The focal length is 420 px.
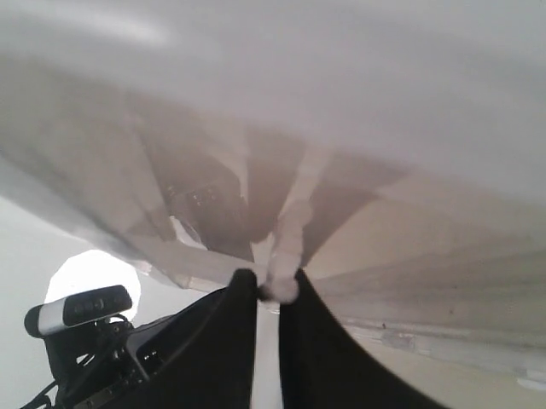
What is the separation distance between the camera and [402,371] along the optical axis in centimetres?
39.9

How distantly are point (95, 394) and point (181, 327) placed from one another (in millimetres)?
62

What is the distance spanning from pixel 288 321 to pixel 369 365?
2.3 cm

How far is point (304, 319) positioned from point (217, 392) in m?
0.029

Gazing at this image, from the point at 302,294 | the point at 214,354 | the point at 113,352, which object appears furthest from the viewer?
the point at 113,352

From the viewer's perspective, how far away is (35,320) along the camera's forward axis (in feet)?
1.002

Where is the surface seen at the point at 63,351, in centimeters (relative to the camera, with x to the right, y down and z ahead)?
(-15.1, 12.0, 30.8)

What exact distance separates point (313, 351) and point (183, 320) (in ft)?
0.730

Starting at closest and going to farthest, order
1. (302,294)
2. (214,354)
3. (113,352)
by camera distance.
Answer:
(214,354), (302,294), (113,352)

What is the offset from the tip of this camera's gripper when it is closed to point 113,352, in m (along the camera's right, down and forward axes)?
(-0.103, 0.077, 0.158)

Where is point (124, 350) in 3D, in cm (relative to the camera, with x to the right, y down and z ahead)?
(-9.5, 10.7, 27.6)

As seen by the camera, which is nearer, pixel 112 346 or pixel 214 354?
pixel 214 354

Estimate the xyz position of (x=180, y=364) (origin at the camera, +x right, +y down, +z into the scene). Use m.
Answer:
(-0.015, 0.030, 0.071)

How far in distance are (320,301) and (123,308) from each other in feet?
0.958

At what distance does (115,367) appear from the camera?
27.2cm

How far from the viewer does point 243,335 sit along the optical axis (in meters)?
0.084

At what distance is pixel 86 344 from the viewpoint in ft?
1.051

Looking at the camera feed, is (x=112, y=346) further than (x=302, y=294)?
Yes

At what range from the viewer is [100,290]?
0.337 meters

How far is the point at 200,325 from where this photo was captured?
279 mm

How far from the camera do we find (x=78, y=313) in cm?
31.1

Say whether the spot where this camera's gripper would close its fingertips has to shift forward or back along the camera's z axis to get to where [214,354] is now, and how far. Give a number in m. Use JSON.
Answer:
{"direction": "back", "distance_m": 0.046}

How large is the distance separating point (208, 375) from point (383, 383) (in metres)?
0.027

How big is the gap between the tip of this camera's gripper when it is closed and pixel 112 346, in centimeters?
21.2

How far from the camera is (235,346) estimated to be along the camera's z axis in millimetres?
79
